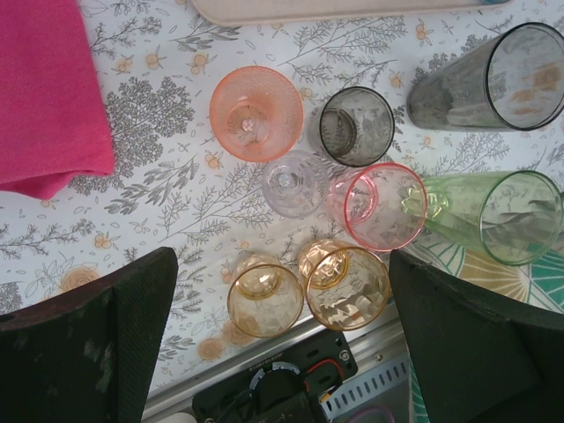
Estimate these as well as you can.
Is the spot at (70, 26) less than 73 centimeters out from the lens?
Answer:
yes
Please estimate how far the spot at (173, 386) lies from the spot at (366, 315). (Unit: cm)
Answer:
24.4 centimeters
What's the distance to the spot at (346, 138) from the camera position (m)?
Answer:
0.394 meters
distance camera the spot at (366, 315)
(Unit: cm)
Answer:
33.7 centimeters
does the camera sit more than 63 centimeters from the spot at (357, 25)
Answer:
no
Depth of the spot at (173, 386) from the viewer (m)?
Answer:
0.404 meters
